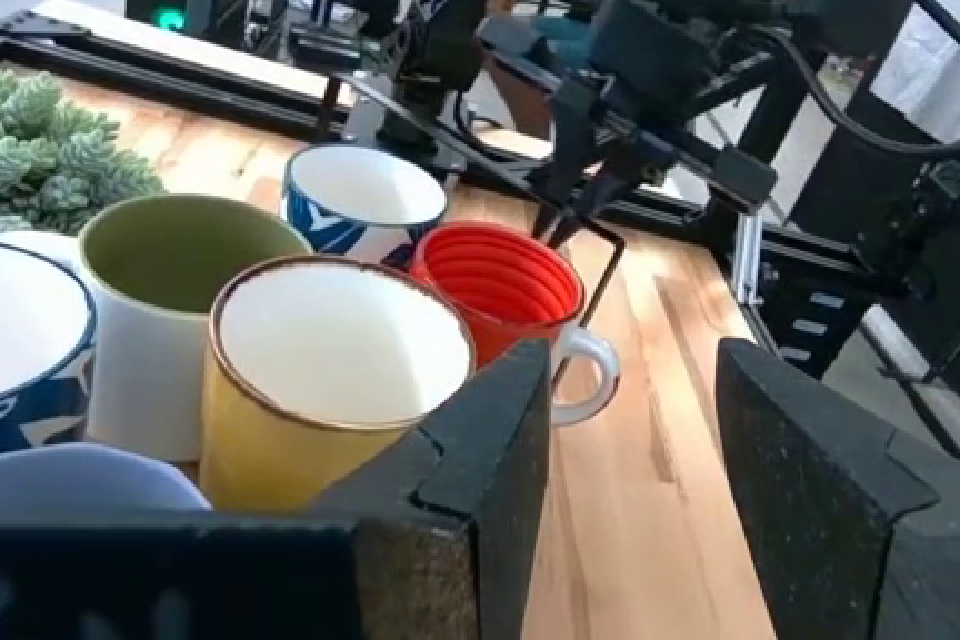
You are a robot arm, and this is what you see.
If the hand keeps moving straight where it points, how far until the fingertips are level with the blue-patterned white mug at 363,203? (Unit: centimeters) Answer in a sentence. The forward offset of the blue-patterned white mug at 363,203 from the gripper's fingertips along the approach axis is 26 cm.
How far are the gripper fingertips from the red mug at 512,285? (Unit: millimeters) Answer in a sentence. From the end effector fingertips to the red mug at 512,285 it is 275 mm.
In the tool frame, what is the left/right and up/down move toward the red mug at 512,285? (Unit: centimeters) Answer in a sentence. To line the gripper up with the red mug at 512,285 in its own frame, it should move 5 cm to the left and 9 cm down.
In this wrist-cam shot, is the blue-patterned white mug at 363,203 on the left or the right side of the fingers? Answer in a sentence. For alignment with the blue-patterned white mug at 363,203, the direction of travel is left.
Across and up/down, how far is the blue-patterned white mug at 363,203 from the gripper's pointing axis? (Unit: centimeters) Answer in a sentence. Aligning the claw with the blue-patterned white mug at 363,203 in the gripper's frame takes 12 cm to the left and 5 cm down.
